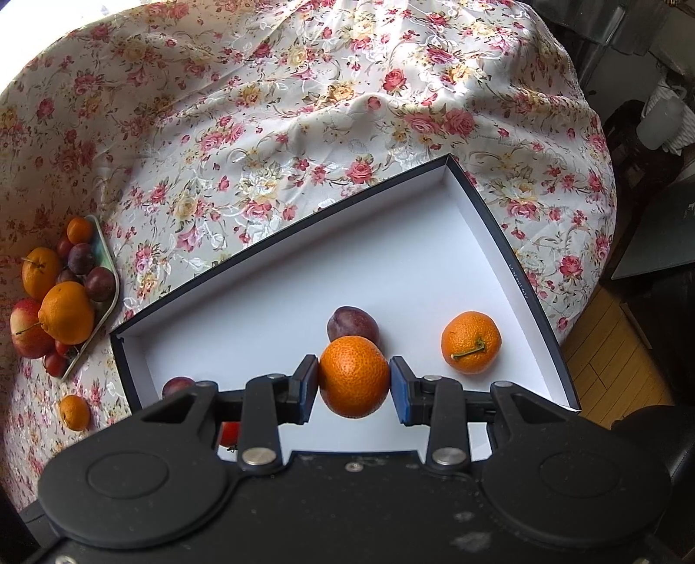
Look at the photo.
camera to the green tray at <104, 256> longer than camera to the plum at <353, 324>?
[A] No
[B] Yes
[B] Yes
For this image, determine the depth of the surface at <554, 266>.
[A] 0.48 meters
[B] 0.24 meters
[B] 0.24 meters
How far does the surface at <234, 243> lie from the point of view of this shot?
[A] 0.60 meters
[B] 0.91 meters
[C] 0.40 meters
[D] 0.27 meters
[D] 0.27 meters
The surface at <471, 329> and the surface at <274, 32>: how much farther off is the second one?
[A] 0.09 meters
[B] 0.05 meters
[A] 0.09 meters
